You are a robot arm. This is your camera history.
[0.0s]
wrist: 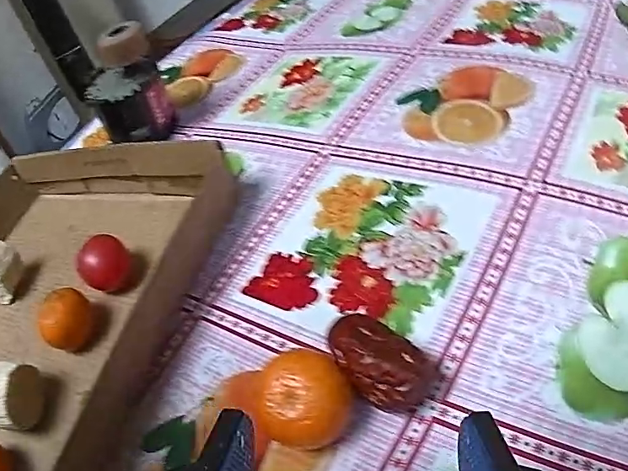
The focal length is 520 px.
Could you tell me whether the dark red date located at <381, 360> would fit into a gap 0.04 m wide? Yep.
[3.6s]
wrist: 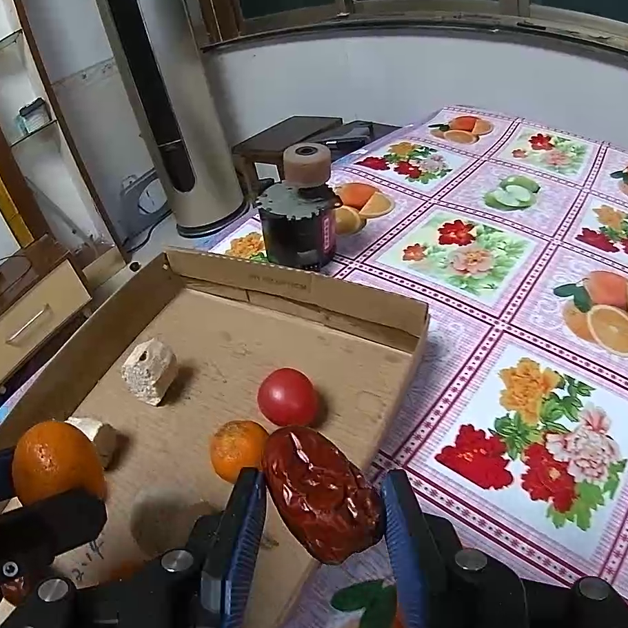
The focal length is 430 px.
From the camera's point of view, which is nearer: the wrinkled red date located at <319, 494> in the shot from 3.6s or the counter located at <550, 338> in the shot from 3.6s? wrinkled red date
